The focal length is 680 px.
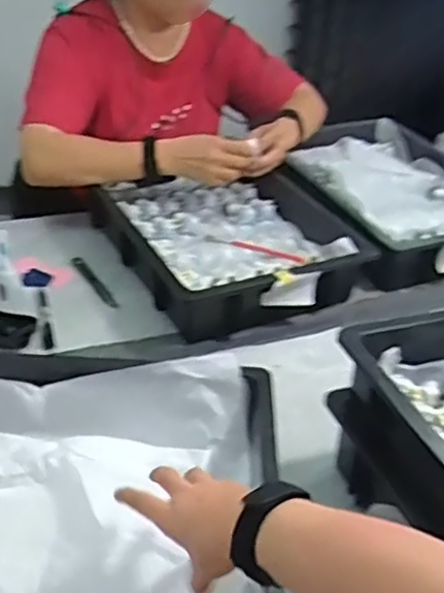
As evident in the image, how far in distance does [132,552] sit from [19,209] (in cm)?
97.6

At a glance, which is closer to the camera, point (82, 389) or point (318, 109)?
point (82, 389)

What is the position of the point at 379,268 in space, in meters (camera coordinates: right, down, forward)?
(0.241, -0.042, 1.044)

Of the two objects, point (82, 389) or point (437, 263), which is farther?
point (437, 263)

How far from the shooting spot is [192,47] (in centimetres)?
122.8

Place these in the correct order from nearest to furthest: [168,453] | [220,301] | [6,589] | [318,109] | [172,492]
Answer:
[172,492], [6,589], [168,453], [220,301], [318,109]

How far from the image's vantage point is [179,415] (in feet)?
2.41

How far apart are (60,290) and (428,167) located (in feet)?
2.39

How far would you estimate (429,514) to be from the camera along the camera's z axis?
0.57 metres

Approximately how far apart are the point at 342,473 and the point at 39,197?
35.61 inches

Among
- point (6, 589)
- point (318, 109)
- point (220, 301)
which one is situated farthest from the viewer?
point (318, 109)

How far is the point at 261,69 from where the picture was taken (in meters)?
1.25

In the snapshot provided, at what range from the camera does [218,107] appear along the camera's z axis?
1.33 metres

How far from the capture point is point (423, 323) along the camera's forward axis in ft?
2.34

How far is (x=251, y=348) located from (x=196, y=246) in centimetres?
22.2

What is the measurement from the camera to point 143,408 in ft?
2.44

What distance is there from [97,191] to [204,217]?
0.18 meters

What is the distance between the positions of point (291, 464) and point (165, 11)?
78.5cm

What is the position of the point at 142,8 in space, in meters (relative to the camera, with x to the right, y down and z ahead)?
(-0.131, -0.474, 1.166)

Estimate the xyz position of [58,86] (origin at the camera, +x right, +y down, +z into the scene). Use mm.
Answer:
(-266, -339, 1136)

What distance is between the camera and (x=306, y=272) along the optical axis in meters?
0.93

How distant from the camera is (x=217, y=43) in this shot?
1.25 metres

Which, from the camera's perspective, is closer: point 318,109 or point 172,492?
point 172,492
